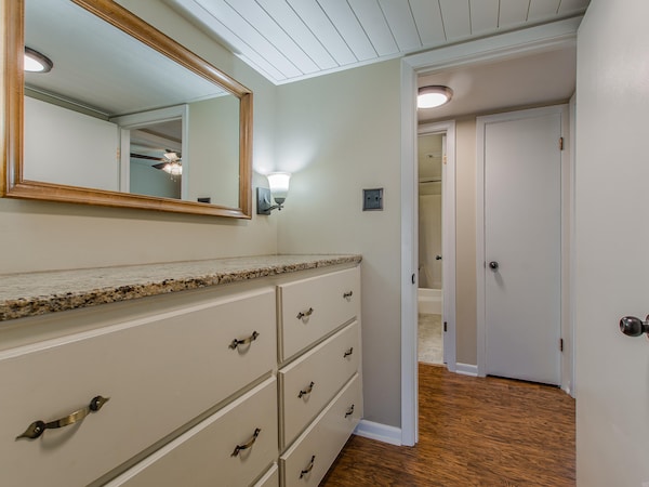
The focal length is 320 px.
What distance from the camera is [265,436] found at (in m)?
0.98

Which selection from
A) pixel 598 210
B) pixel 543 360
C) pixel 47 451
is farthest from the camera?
pixel 543 360

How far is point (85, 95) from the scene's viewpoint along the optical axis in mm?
1013

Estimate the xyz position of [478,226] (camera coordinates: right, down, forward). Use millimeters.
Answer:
(1244, -135, 2576)

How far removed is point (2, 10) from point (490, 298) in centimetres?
297

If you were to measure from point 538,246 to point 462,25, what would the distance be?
5.59 ft

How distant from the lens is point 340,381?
1481 millimetres

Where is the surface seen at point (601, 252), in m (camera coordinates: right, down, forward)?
(0.94, 0.03, 1.08)

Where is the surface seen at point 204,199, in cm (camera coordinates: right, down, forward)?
(-54, -20, 143)

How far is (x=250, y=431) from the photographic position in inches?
36.1

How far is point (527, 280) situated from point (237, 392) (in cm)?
239

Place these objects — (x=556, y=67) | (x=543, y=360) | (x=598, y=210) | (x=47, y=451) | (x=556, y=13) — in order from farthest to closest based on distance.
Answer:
1. (x=543, y=360)
2. (x=556, y=67)
3. (x=556, y=13)
4. (x=598, y=210)
5. (x=47, y=451)

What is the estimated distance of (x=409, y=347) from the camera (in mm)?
1677

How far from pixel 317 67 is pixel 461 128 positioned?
1453 mm

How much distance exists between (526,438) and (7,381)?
221 centimetres

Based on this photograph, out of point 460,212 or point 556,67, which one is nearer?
point 556,67

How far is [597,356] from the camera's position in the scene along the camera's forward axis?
1110 mm

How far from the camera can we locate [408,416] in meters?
1.68

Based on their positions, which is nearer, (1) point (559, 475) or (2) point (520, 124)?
(1) point (559, 475)

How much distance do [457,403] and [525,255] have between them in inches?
47.7

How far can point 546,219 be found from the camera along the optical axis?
2.39 m

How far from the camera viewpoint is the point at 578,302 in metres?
1.28
